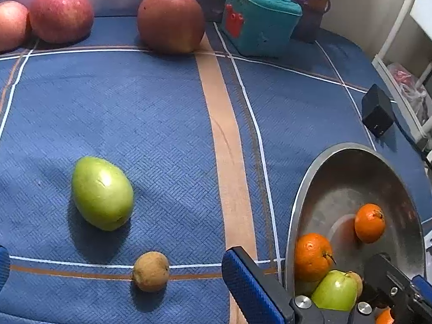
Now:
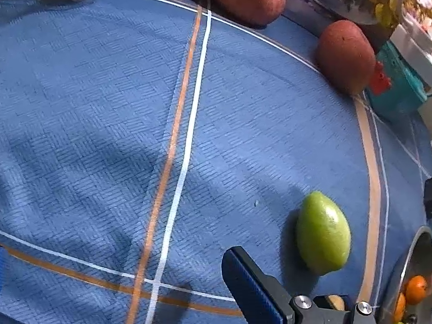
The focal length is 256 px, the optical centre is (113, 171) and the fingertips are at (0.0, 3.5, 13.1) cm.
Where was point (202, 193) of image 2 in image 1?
out of view
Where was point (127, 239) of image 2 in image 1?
out of view
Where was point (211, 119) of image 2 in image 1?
[10, 134]
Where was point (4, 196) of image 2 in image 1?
out of view
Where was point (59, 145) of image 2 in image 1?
out of view
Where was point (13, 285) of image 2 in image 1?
out of view
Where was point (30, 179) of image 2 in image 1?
out of view
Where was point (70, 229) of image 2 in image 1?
out of view
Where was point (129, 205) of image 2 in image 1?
out of view
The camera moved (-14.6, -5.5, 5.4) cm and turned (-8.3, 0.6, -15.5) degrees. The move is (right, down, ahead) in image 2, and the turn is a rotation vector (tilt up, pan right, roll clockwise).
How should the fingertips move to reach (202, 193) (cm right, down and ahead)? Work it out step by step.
In image 1: out of view, so can't triangulate
Depth by eye ~ 14.0 cm
Right of the camera ~ 5.1 cm
Down from the camera ~ 1.3 cm
From the fingertips = (right, down, depth) - fingertips = (5.1, 1.3, 14.0) - (0.0, 3.5, 13.1) = (5.1, -2.2, 0.9) cm
Would closing now pinch that exact spot? no
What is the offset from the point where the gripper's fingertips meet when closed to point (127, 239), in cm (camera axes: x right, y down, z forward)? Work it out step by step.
In image 1: out of view, so can't triangulate
Depth by eye ~ 13.0 cm
Right of the camera = (x - centre x) * depth / focal length = (127 - 113) * 13.0 / 256 = 0.7 cm
Down from the camera = (y - centre y) * depth / focal length = (239 - 171) * 13.0 / 256 = 3.5 cm
From the fingertips = (right, down, depth) - fingertips = (0.7, 3.5, 13.0) - (0.0, 3.5, 13.1) = (0.7, 0.0, -0.1) cm
Would closing now pinch that exact spot? yes
